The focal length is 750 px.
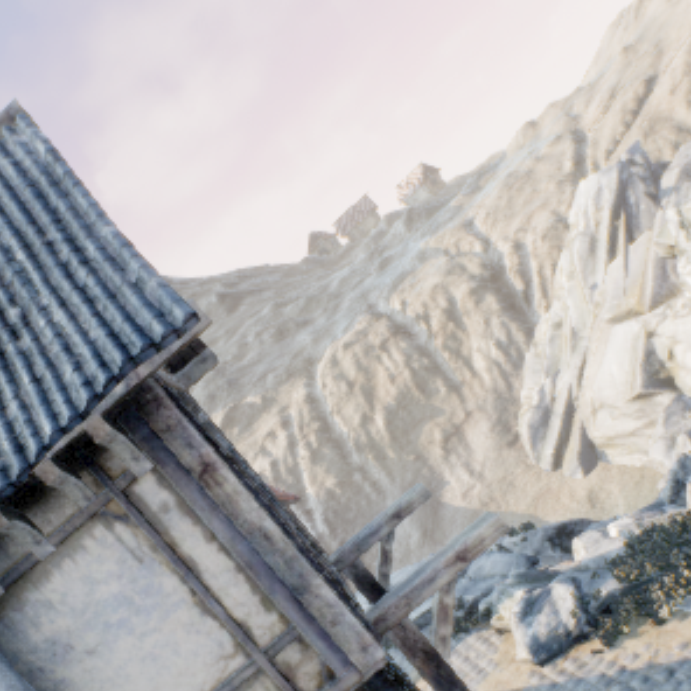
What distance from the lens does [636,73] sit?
6494 cm

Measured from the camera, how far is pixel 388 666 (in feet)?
25.7

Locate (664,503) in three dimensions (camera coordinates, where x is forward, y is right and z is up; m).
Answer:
(13.82, 5.69, -2.93)

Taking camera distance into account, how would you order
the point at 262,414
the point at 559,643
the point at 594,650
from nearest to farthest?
the point at 594,650 → the point at 559,643 → the point at 262,414

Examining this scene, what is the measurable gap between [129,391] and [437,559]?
3.17 meters

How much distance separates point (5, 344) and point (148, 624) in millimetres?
2647

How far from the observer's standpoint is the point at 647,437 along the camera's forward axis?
1453 inches

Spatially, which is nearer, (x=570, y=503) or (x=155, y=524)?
(x=155, y=524)

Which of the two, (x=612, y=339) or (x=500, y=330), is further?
(x=500, y=330)

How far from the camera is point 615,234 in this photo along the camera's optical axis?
42.4 m

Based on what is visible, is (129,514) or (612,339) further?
(612,339)

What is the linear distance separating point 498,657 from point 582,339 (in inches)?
1334

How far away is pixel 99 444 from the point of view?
221 inches

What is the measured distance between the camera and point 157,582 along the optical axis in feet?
18.3

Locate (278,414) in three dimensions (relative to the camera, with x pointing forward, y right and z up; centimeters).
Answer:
(6618, -609, -639)

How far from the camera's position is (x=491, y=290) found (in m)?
57.9

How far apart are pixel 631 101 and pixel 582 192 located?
60.0 ft

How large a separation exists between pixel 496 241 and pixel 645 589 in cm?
5440

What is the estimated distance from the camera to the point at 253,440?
65160mm

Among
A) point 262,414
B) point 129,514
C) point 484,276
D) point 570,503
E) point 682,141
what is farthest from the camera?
point 262,414

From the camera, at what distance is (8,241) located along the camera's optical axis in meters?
6.79

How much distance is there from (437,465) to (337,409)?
13.0m

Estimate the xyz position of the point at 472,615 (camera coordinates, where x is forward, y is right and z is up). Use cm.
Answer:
(1436, 250, -536)
